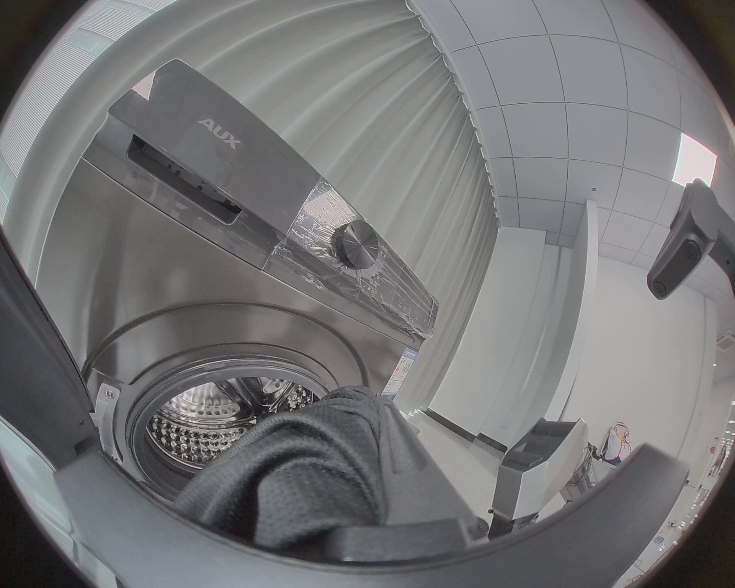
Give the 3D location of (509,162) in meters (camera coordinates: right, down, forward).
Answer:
(1.561, -1.422, 1.620)

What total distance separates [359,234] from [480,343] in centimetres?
253.3

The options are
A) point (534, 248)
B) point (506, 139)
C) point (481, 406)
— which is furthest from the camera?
point (534, 248)

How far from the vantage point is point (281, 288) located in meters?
0.197

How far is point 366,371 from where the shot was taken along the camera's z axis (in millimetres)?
329

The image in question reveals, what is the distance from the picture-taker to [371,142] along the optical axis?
2.655 feet

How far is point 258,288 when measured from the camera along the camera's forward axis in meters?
0.181

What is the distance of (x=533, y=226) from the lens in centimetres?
223.3

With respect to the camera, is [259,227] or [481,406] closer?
[259,227]

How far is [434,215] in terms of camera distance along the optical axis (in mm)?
1299

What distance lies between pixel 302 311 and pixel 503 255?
305.4 cm

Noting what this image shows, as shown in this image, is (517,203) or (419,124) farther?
(517,203)

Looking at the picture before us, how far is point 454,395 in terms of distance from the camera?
83.18 inches

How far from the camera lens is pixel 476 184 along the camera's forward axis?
5.713ft

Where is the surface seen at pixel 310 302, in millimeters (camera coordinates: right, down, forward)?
(-64, 11, 223)

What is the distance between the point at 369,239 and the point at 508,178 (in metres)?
2.624

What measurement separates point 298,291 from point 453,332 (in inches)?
87.06

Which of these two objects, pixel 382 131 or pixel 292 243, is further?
pixel 382 131

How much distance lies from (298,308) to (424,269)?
1.261m

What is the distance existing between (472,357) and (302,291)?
253.7 centimetres

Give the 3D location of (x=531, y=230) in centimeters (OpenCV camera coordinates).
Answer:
(243.1, -92.1, 231.2)

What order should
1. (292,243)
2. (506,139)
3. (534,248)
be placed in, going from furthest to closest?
(534,248) > (506,139) > (292,243)

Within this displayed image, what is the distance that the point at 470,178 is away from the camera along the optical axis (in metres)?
1.610
